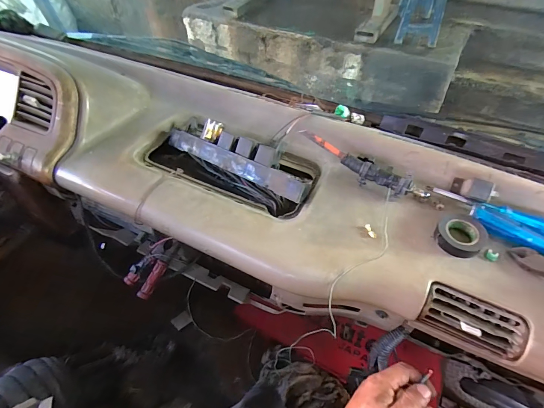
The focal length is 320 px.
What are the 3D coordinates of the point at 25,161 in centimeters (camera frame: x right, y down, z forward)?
(-38.0, -6.6, 49.2)

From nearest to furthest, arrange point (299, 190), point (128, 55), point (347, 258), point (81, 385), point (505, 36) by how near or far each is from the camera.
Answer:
1. point (347, 258)
2. point (299, 190)
3. point (81, 385)
4. point (128, 55)
5. point (505, 36)

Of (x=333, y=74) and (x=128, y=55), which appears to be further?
(x=333, y=74)

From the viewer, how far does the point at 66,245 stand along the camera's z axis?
2.738ft

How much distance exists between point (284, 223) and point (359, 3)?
2.490 meters

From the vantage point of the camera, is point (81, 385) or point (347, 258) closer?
point (347, 258)

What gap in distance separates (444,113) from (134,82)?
1.841 metres

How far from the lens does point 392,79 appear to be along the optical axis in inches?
68.73

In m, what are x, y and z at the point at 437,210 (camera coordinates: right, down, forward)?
(0.228, 0.009, 0.440)

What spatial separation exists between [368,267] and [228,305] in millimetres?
649

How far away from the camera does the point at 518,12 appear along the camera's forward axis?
185.1 centimetres

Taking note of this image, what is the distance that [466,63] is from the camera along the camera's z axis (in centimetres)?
182.9

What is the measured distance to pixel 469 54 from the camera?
180.5cm

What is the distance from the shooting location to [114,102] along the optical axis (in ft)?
1.745

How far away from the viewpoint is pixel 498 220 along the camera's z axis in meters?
0.404

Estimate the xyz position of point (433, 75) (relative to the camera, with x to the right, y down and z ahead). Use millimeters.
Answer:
(829, -657, 1636)

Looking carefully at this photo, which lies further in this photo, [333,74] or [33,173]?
[333,74]

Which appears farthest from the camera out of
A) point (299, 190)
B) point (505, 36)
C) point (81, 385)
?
point (505, 36)

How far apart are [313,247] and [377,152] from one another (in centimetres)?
20.9

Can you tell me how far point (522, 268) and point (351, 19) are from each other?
250.1 cm

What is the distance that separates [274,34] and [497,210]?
1.774 metres

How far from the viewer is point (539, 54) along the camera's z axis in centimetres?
162.0

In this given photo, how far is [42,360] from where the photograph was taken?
20.63 inches
